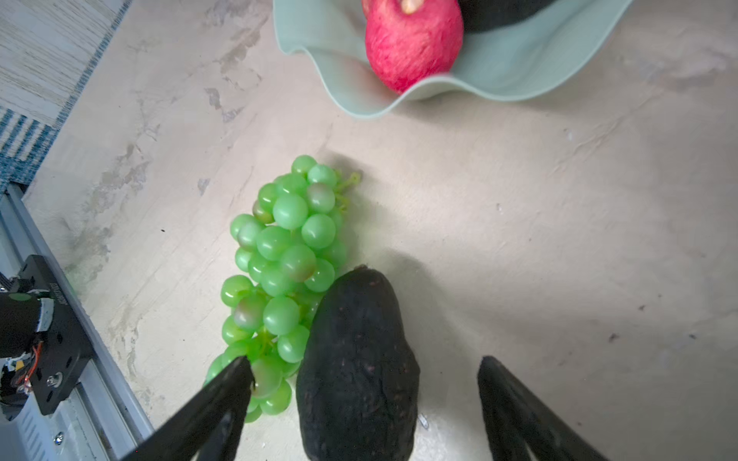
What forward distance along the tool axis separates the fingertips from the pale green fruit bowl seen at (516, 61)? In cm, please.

12.3cm

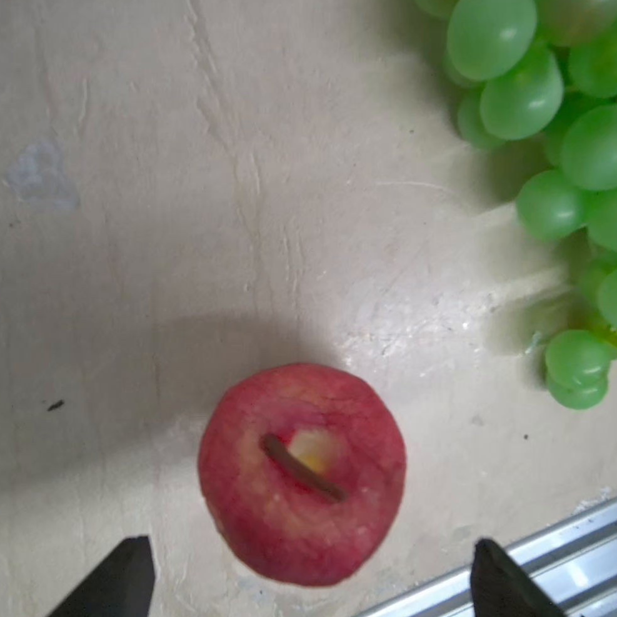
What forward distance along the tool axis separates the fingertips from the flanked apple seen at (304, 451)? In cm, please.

2.3cm

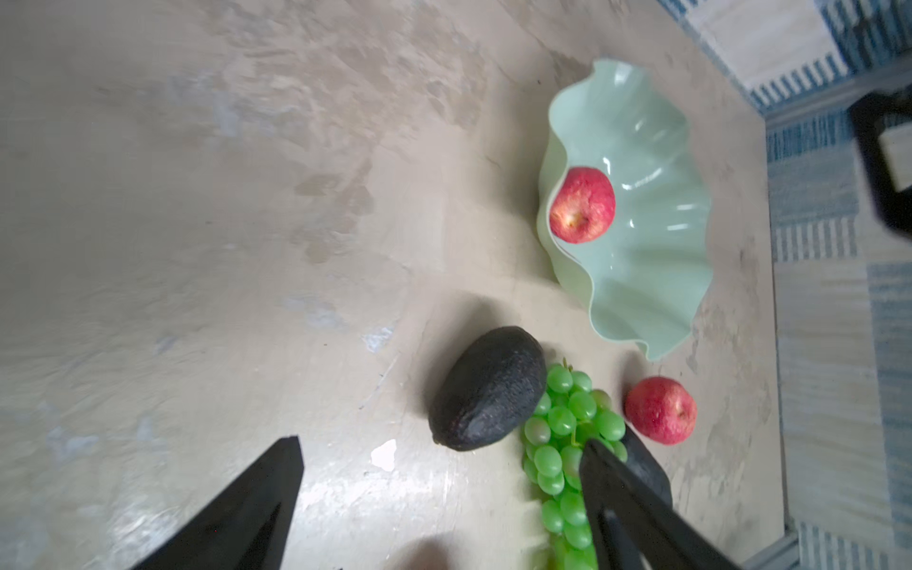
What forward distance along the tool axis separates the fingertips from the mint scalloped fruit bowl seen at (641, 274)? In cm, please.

21.8cm

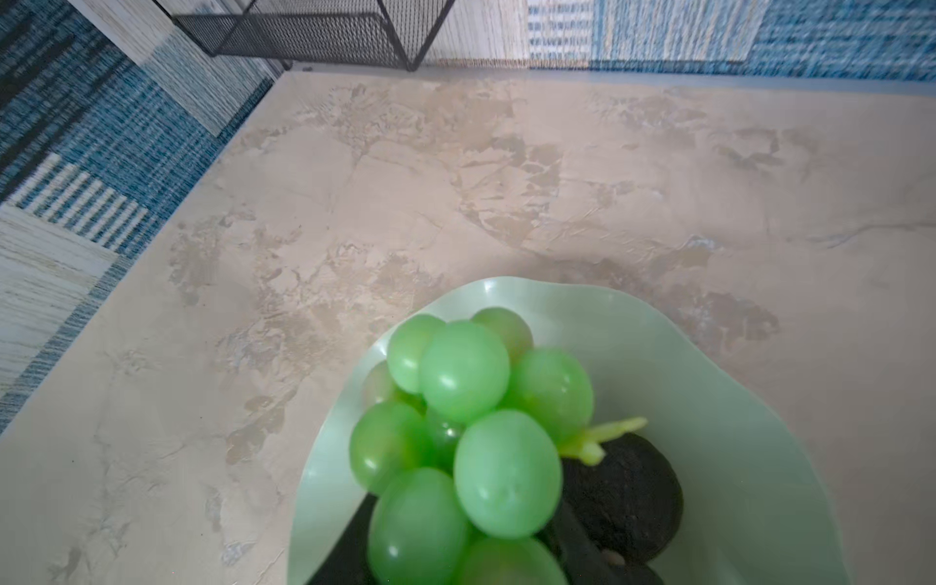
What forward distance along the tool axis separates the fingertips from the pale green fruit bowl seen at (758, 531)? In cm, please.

1.5cm

